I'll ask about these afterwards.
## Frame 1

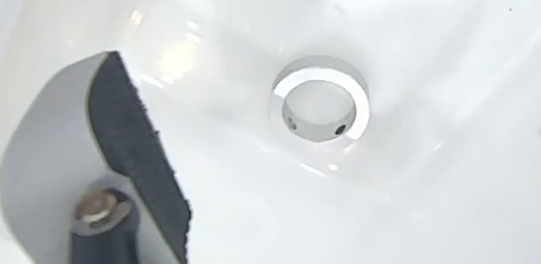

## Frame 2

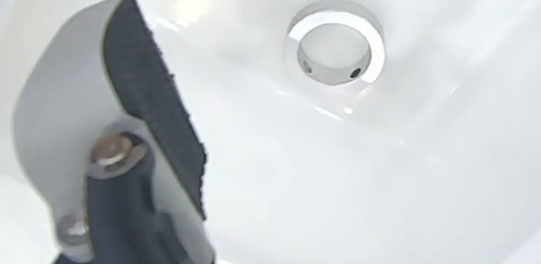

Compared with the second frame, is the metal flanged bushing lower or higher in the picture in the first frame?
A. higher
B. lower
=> B. lower
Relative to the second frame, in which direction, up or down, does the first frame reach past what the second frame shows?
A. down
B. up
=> B. up
